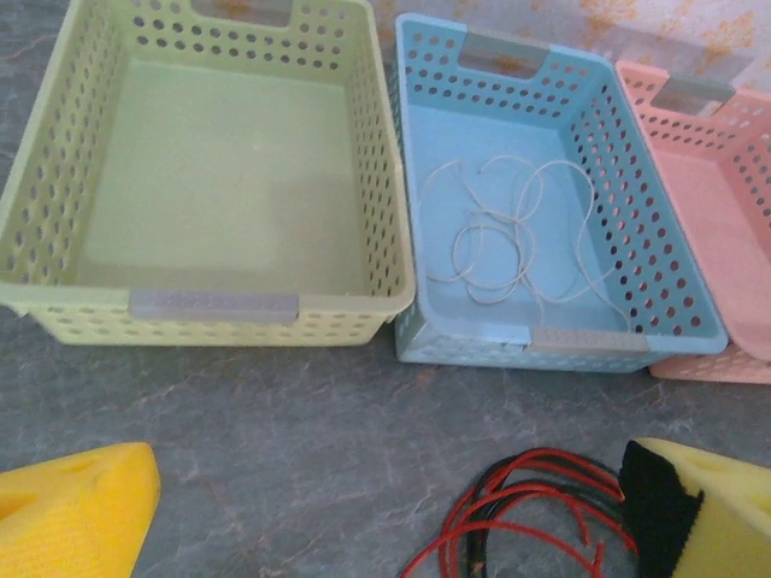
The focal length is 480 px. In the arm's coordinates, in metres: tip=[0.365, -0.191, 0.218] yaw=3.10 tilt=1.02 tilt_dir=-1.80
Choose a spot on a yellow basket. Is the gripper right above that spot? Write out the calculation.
Yellow basket: pixel (205, 193)
Going straight down, the gripper lands at: (286, 534)
Offset right in the image ≈ -0.085 m
Offset up in the image ≈ 0.229 m
Image right, in the arm's axes = (cos(yaw), sin(yaw)) = (cos(3.10), sin(3.10)) = (-0.999, 0.042)
Image up, in the arm's axes = (-sin(yaw), cos(yaw)) = (-0.042, -0.999)
Move = offset right · image right + offset up · image up = -0.085 · (-0.999, 0.042) + 0.229 · (-0.042, -0.999) = (0.075, -0.232) m
Goal = tip + move = (0.365, -0.191) + (0.075, -0.232) = (0.440, -0.423) m
Length of the move = √(0.075² + (-0.232)²) = 0.244 m
Lined up (within 0.02 m)? 0.244 ≥ 0.02, so no
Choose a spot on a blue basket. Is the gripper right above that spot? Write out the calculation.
Blue basket: pixel (470, 113)
Going straight down, the gripper lands at: (286, 534)
Offset right in the image ≈ 0.142 m
Offset up in the image ≈ 0.377 m
Image right, in the arm's axes = (cos(yaw), sin(yaw)) = (cos(3.10), sin(3.10)) = (-0.999, 0.042)
Image up, in the arm's axes = (-sin(yaw), cos(yaw)) = (-0.042, -0.999)
Move = offset right · image right + offset up · image up = 0.142 · (-0.999, 0.042) + 0.377 · (-0.042, -0.999) = (-0.158, -0.371) m
Goal = tip + move = (0.365, -0.191) + (-0.158, -0.371) = (0.207, -0.562) m
Length of the move = √((-0.158)² + (-0.371)²) = 0.403 m
Lined up (within 0.02 m)? 0.403 ≥ 0.02, so no
